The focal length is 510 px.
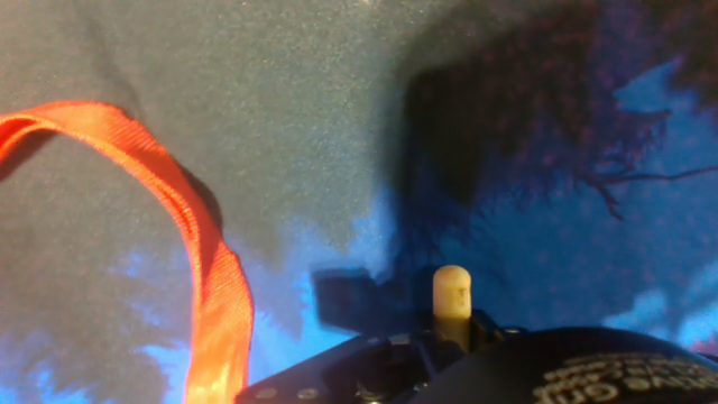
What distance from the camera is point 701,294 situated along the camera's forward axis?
213mm

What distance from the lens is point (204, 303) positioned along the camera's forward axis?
0.193 m

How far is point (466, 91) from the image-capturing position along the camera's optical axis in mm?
186

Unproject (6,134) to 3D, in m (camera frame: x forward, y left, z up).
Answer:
(0.173, 0.123, 0.024)

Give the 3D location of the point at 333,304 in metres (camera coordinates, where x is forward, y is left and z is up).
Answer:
(0.216, 0.014, -0.043)

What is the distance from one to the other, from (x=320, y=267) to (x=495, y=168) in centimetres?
8.1

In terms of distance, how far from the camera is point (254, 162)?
19.6 centimetres

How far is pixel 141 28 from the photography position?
180mm

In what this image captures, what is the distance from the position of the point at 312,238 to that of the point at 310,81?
62 mm

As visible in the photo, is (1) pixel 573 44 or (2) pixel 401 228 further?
(2) pixel 401 228

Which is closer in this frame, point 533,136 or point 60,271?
point 533,136

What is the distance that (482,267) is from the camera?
0.689 ft

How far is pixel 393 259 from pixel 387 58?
3.14 inches

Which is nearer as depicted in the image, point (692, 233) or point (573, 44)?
point (573, 44)

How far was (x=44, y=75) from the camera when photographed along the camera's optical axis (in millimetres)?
186

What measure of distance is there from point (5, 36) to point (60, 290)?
10.2 centimetres

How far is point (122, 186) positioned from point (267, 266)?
6.4 centimetres

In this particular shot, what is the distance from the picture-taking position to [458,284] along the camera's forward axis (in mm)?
172

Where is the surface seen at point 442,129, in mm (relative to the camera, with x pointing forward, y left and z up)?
(191, -29, 28)

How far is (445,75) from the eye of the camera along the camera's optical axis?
0.605 ft
